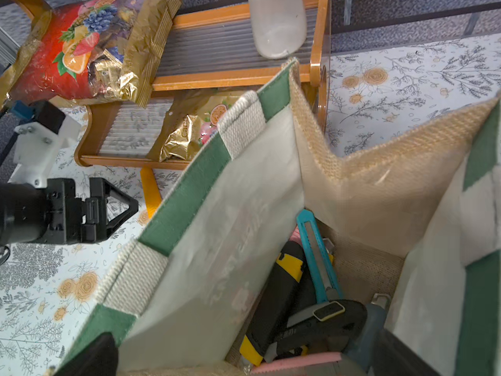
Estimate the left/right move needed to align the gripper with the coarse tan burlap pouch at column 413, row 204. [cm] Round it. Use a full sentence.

The lateral offset of the coarse tan burlap pouch at column 413, row 204 from the gripper fingertips is 14 centimeters right.

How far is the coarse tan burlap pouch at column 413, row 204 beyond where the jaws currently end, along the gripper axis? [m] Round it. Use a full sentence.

Ignoring sideways offset, the coarse tan burlap pouch at column 413, row 204 is ahead of the fingertips along the gripper's pointing direction by 0.13 meters.

